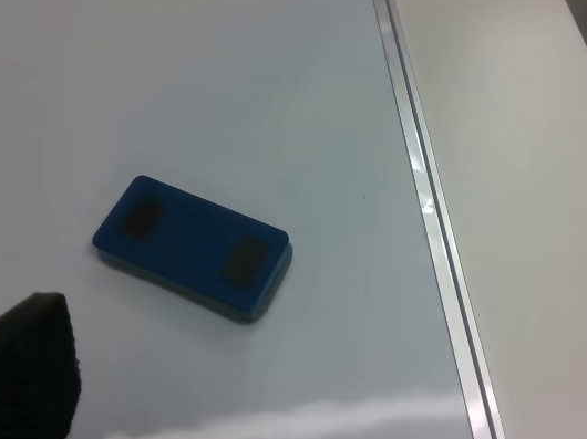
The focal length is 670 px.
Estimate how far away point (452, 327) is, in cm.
40.4
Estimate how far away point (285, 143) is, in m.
0.48
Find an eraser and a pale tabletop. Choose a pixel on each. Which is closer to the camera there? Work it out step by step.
Eraser: at (193, 248), depth ≈ 40.0 cm
Pale tabletop: at (521, 137), depth ≈ 49.1 cm
Depths: 40.0 < 49.1
Answer: eraser
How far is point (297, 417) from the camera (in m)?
0.37
